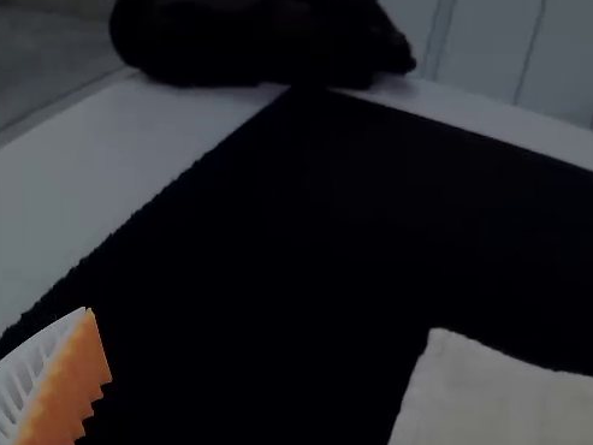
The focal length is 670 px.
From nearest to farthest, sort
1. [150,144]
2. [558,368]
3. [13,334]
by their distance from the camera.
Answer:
1. [13,334]
2. [558,368]
3. [150,144]

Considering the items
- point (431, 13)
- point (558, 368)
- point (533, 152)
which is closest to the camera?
point (558, 368)

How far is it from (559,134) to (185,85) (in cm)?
57.9

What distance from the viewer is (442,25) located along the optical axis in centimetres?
330.9

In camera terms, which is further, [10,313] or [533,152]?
[533,152]

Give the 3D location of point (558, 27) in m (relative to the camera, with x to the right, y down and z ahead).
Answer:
(1.341, -1.024, 3.093)

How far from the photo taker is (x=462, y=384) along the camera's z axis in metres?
0.406

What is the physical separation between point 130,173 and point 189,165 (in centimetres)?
6.5

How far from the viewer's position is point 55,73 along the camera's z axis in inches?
122.68

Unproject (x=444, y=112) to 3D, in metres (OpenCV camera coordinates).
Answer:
(0.215, -0.162, 0.945)

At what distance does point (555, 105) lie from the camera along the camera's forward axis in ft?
10.818

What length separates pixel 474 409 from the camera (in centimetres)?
38.7

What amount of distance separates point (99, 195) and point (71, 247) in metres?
0.088

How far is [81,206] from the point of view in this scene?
0.547 m

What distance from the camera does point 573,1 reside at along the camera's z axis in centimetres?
300.3

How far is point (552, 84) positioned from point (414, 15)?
828mm

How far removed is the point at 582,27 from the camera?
119.86 inches

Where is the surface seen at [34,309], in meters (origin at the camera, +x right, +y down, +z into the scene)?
(-0.176, 0.057, 0.400)

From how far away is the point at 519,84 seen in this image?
331.7 cm

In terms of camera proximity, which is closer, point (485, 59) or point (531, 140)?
point (531, 140)

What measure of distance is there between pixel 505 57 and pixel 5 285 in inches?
128.29

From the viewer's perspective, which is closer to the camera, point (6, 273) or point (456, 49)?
point (6, 273)

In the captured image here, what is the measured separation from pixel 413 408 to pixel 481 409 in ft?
0.148
